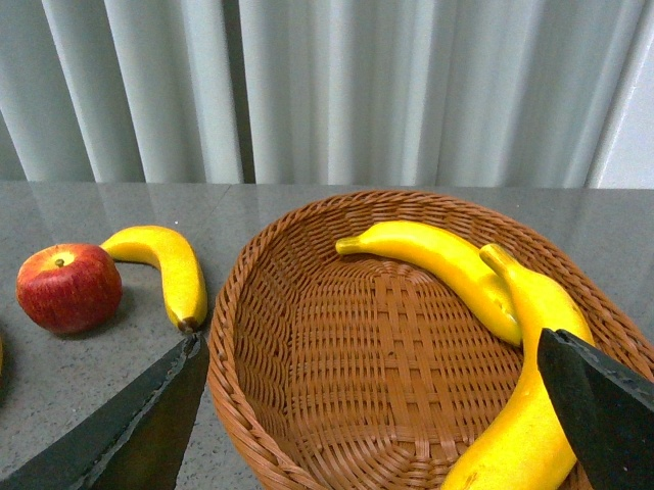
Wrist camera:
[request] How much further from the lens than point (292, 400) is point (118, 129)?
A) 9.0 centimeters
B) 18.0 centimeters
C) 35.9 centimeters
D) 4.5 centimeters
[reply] C)
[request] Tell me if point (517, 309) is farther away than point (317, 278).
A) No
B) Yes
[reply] A)
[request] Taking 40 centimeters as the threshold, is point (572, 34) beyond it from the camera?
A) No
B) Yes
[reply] B)
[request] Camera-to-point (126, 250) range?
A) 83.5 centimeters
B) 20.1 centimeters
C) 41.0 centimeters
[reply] C)
